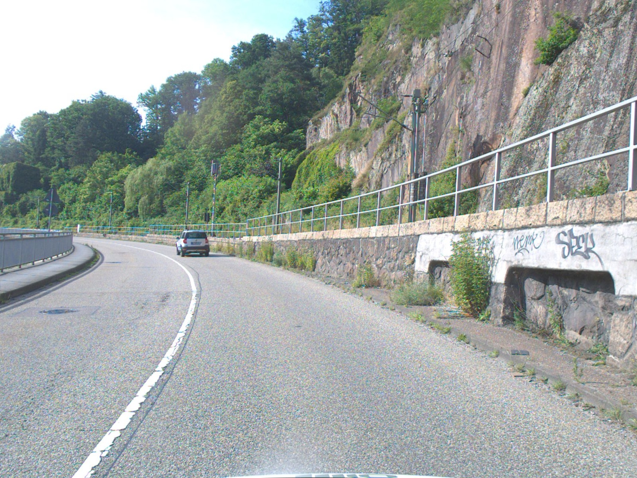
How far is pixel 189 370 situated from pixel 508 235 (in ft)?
18.6

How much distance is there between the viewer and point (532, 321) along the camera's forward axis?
31.9 ft

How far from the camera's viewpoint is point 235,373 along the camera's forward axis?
23.7ft

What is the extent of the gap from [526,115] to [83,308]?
2300 centimetres

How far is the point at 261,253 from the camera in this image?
34.0 metres

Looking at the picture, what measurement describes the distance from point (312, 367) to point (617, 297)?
12.7 ft

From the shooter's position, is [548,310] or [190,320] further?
[190,320]

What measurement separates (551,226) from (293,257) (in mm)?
18507

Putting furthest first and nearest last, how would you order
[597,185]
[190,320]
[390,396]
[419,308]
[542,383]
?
1. [597,185]
2. [419,308]
3. [190,320]
4. [542,383]
5. [390,396]

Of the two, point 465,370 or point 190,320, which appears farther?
point 190,320

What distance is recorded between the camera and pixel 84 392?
6473 millimetres

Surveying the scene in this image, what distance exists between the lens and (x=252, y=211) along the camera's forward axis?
75.9m

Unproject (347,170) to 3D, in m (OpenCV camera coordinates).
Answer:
(2.45, -5.47, 53.87)

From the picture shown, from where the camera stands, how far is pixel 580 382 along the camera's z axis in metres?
6.32

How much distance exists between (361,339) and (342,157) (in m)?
56.6

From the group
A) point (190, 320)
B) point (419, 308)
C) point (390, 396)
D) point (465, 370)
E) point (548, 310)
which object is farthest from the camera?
point (419, 308)

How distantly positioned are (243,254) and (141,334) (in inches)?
1218

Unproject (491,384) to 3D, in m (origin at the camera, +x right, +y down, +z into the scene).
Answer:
(1.81, 1.45, 6.77)

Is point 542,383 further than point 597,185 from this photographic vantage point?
No

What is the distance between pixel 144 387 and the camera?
22.2 ft

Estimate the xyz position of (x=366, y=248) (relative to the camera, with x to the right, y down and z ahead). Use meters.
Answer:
(1.47, 0.29, 19.54)

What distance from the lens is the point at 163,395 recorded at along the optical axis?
637 cm

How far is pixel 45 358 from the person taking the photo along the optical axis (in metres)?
8.30
